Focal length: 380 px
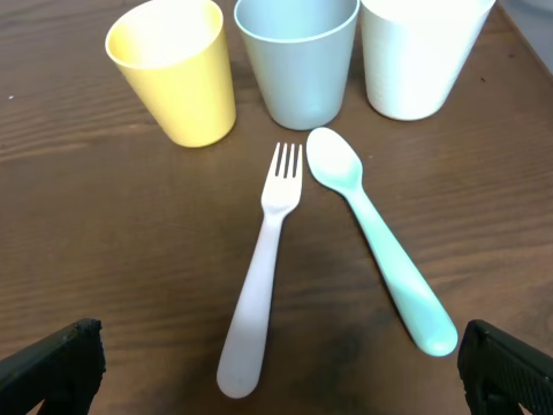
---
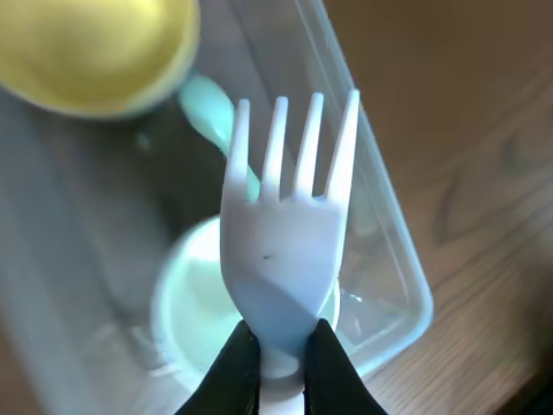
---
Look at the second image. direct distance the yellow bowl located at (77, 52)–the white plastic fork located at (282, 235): 0.199 m
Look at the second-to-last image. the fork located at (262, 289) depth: 0.215 m
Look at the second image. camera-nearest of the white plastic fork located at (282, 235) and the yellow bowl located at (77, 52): the white plastic fork
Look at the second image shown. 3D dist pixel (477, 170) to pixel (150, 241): 0.277 m
